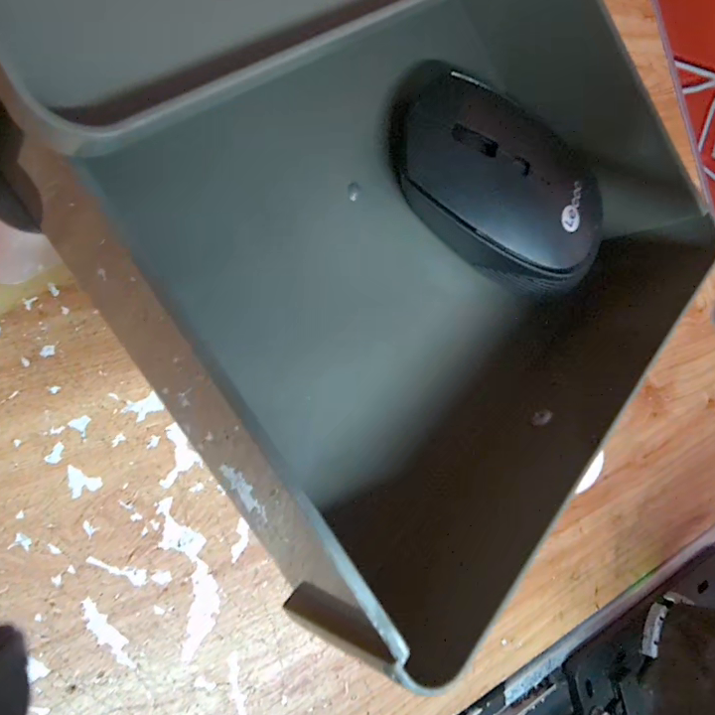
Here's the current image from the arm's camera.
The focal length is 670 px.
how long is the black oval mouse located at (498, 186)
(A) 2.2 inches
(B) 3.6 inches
(B) 3.6 inches
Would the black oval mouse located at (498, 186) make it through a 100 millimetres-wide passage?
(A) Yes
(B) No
(A) Yes
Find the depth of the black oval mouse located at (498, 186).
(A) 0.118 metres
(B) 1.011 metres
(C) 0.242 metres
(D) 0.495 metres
(C) 0.242 metres
